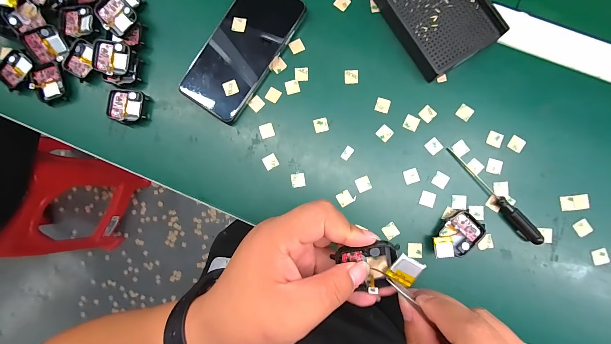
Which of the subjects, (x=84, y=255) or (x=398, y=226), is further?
(x=84, y=255)

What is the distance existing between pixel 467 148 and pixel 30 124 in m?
0.527

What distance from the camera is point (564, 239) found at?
0.974 feet

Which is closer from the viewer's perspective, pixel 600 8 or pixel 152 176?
pixel 152 176

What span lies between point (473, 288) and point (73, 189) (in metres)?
1.321

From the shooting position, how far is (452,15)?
30.5cm

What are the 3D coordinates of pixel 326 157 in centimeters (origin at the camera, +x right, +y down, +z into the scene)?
(2.4, -1.6, 31.8)

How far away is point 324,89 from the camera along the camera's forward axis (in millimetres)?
322

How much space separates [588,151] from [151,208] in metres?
1.179

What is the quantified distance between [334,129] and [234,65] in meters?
0.135

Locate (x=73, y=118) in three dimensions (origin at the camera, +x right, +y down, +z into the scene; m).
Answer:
(-0.286, -0.066, 0.341)

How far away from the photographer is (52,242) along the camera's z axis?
0.818 metres

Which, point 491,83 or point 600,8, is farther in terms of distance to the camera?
point 600,8

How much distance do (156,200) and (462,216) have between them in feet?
3.459

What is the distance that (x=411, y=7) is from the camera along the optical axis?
12.11 inches

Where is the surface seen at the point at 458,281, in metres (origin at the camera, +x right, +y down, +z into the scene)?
(0.166, 0.118, 0.300)

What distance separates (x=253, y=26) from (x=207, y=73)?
75 millimetres

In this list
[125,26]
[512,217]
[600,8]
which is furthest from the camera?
[600,8]

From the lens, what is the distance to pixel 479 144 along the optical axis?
0.308 meters

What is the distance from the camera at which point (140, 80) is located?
330 mm

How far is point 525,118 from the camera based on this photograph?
308 mm

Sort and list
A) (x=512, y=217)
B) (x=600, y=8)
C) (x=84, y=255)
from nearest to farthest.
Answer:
(x=512, y=217)
(x=600, y=8)
(x=84, y=255)

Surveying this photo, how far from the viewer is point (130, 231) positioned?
1047mm
